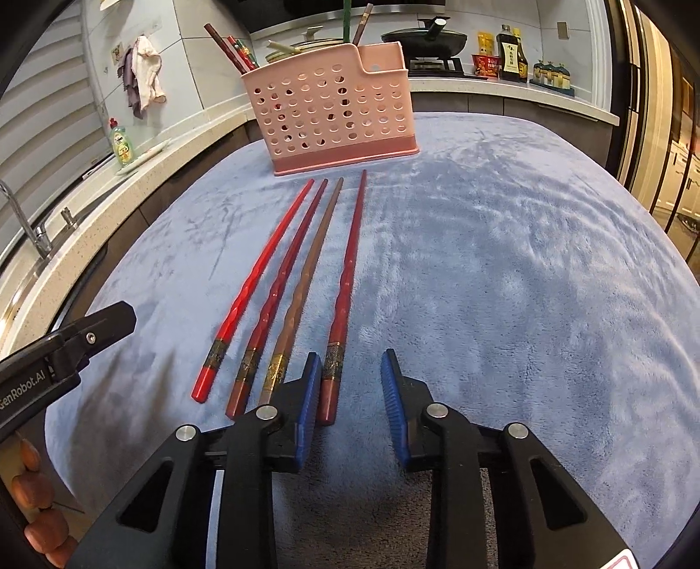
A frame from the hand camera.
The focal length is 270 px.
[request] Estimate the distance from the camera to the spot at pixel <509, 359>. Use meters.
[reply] 0.109 metres.
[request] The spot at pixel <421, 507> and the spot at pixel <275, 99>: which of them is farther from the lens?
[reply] I'd go with the spot at pixel <275, 99>.
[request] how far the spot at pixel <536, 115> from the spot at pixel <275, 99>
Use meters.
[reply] It's about 0.819 metres.
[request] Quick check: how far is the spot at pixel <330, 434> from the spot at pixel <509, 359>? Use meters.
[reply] About 0.088 metres.
